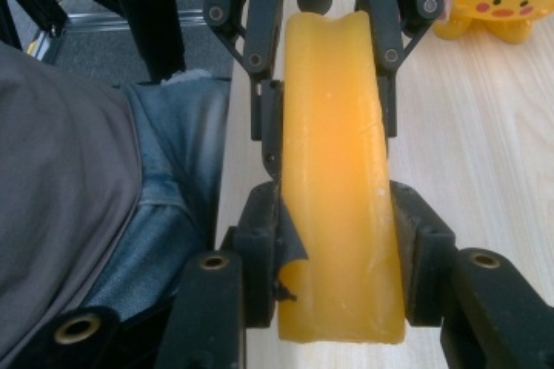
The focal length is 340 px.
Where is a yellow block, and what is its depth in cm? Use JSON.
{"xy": [343, 283], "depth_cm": 7.7}
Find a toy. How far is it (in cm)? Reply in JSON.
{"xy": [507, 16], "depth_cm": 27.0}
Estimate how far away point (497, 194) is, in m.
0.243
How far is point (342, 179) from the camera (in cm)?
8.8
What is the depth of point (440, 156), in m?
0.258
